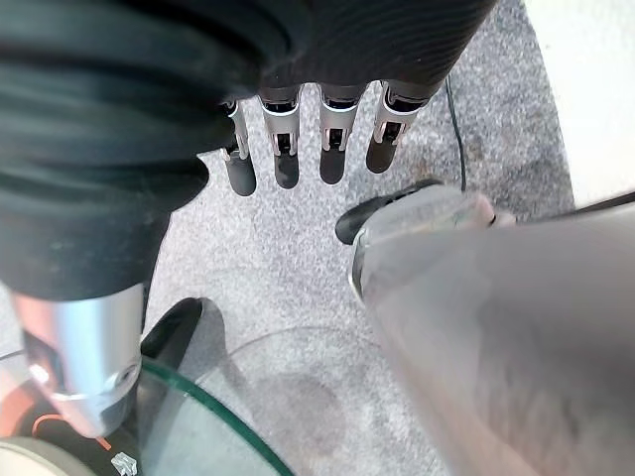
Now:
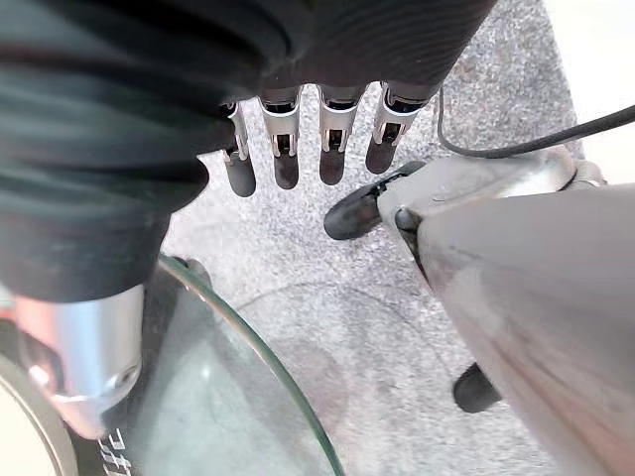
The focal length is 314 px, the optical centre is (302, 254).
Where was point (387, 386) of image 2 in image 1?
[381, 420]
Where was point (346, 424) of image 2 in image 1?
[343, 449]
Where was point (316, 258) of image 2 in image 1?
[321, 305]
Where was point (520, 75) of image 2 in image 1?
[523, 156]
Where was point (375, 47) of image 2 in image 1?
on the gripper
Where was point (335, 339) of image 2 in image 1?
[336, 377]
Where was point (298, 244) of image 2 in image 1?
[305, 292]
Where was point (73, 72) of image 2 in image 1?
on the gripper
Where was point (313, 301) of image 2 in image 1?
[317, 343]
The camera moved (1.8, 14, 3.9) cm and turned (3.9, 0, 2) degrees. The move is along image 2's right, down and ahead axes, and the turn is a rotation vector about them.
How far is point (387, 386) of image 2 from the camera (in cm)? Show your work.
Match in image 1: (381, 420)
Lens distortion: small
Without the rotation = (381, 420) rotated by (-3.9, 0, -2) degrees = (390, 445)
Parallax in y = 445 − 386 = 59 px
Pixels from centre = 445 − 254 = 191 px
Depth = (focal length × move down − pixels from centre × move ahead) / parallax = (314 × 14 − 191 × 3.9) / 59 = (4396 − 744.9) / 59 = 3651.1 / 59 = 61.9 cm
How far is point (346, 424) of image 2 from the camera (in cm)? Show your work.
Match in image 1: (343, 449)
Lens distortion: small
Without the rotation = (343, 449) rotated by (-3.9, 0, -2) degrees = (352, 478)
Parallax in y = 478 − 424 = 54 px
Pixels from centre = 478 − 254 = 224 px
Depth = (focal length × move down − pixels from centre × move ahead) / parallax = (314 × 14 − 224 × 3.9) / 54 = (4396 − 873.6) / 54 = 3522.4 / 54 = 65.2 cm
